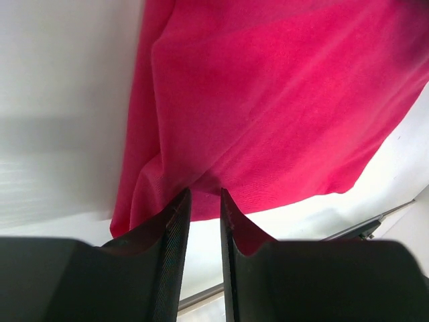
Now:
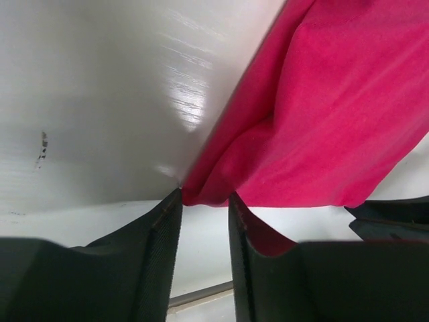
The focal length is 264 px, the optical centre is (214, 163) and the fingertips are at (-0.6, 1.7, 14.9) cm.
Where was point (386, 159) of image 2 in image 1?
[368, 139]
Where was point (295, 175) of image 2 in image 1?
[244, 183]
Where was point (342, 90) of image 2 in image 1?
[258, 95]
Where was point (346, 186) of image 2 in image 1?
[328, 174]
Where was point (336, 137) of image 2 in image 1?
[283, 136]
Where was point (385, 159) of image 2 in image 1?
[367, 140]
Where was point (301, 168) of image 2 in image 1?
[250, 175]
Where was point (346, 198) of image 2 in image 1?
[331, 186]
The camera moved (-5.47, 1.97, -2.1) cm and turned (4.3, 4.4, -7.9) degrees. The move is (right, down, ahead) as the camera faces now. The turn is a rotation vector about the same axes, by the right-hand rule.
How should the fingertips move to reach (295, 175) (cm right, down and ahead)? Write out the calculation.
In image 1: (244, 183)
Lens distortion: small
With the camera's turn undone = (244, 183) rotated by (-4.3, -4.4, 7.9) degrees = (219, 205)
Disparity in x = 219 - 295 = -76 px
Pixels from centre = 219 - 214 = 5 px
Depth = (focal length * move right - pixels from centre * move ahead) / disparity = (264 * (-5.47) - 5 * (-2.1)) / (-76) = (-1444.08 - (-10.5)) / (-76) = -1433.58 / (-76) = 18.9 cm
Right of the camera = (x - centre x) * depth / focal length = (295 - 214) * 18.9 / 264 = 5.8 cm
Down from the camera = (y - centre y) * depth / focal length = (175 - 163) * 18.9 / 264 = 0.9 cm
Offset = (right, down, depth) - fingertips = (5.8, 0.9, 18.9) - (-0.6, 1.7, 14.9) = (6.4, -0.8, 4.0) cm
Is that point where the fingertips would close? no
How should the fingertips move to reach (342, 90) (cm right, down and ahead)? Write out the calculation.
In image 1: (258, 95)
Lens distortion: small
With the camera's turn undone = (258, 95) rotated by (-4.3, -4.4, 7.9) degrees = (244, 121)
Disparity in x = 244 - 342 = -98 px
Pixels from centre = 244 - 214 = 30 px
Depth = (focal length * move right - pixels from centre * move ahead) / disparity = (264 * (-5.47) - 30 * (-2.1)) / (-98) = (-1444.08 - (-63)) / (-98) = -1381.08 / (-98) = 14.1 cm
Right of the camera = (x - centre x) * depth / focal length = (342 - 214) * 14.1 / 264 = 6.8 cm
Down from the camera = (y - centre y) * depth / focal length = (90 - 163) * 14.1 / 264 = -3.9 cm
Offset = (right, down, depth) - fingertips = (6.8, -3.9, 14.1) - (-0.6, 1.7, 14.9) = (7.4, -5.6, -0.8) cm
Is that point where the fingertips would close? no
